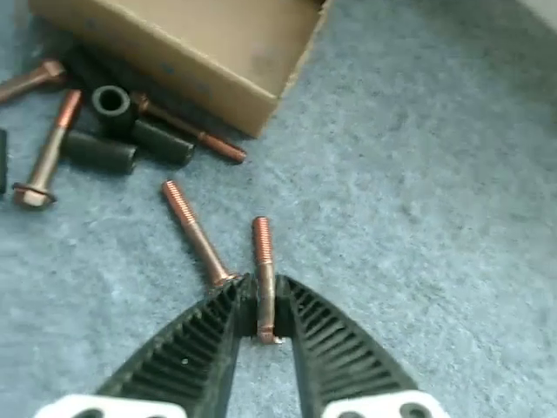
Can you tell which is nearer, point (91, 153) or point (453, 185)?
point (91, 153)

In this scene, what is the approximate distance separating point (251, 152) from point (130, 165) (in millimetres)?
73

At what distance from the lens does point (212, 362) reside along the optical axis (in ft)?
0.297

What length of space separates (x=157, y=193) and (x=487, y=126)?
25.9 cm

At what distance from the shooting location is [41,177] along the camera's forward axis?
0.671 ft

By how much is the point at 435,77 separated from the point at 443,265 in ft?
0.492

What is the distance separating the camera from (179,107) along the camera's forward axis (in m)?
0.245

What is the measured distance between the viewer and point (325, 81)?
28.3 cm

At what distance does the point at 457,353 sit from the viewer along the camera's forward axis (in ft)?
0.855

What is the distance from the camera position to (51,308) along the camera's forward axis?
201 millimetres

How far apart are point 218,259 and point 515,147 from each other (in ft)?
0.840

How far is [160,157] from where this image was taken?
0.234 meters

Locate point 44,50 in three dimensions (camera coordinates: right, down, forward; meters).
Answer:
(-0.143, -0.093, 0.230)

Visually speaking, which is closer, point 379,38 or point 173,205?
point 173,205

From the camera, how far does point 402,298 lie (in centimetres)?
25.8

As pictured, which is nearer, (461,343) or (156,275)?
(156,275)

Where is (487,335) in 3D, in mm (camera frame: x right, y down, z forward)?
(137, 87, 270)
